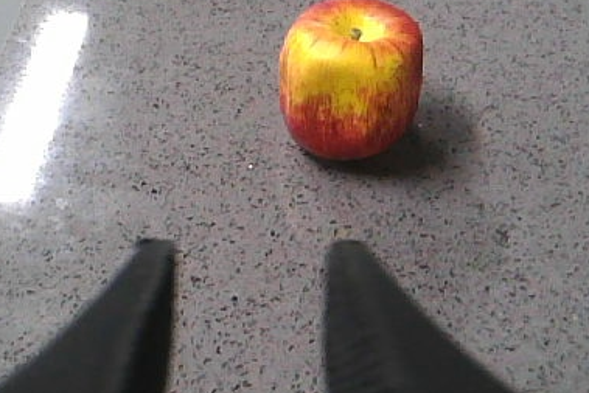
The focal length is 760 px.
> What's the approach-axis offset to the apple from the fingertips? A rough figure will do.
About 22 centimeters.
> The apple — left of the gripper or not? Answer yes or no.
no
